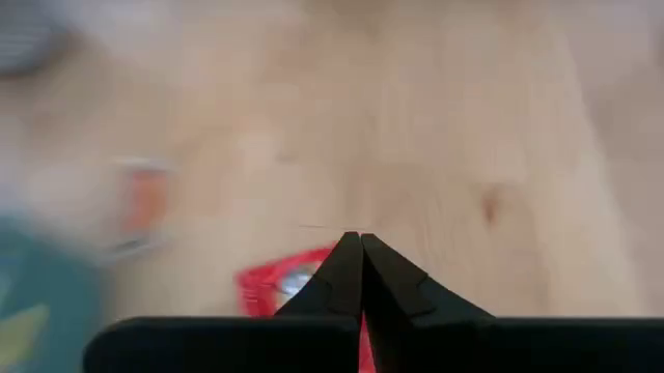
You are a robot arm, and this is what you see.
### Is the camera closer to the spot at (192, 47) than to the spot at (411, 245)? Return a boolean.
false

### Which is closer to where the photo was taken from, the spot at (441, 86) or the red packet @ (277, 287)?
the red packet @ (277, 287)

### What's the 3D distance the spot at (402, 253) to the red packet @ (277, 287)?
2.6 in

